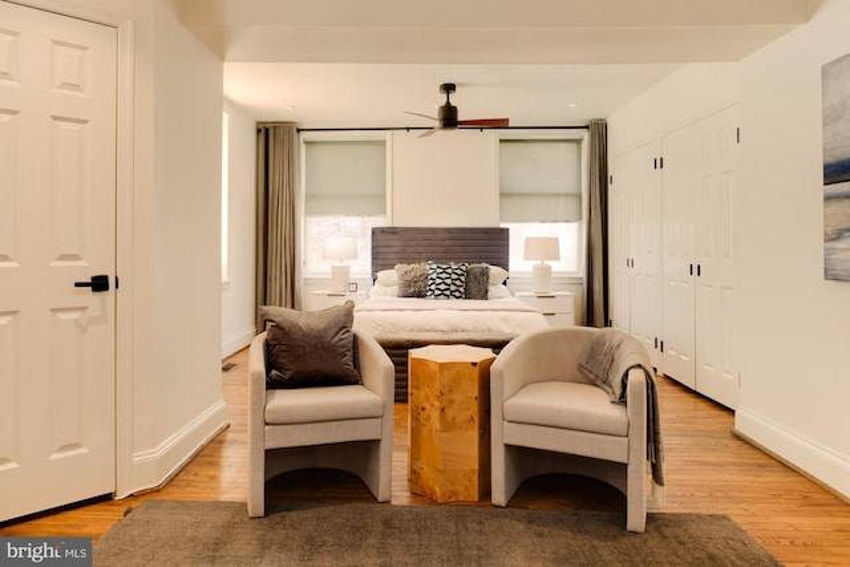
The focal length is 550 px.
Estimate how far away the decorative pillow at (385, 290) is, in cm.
587.3
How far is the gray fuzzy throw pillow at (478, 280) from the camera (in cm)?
577.0
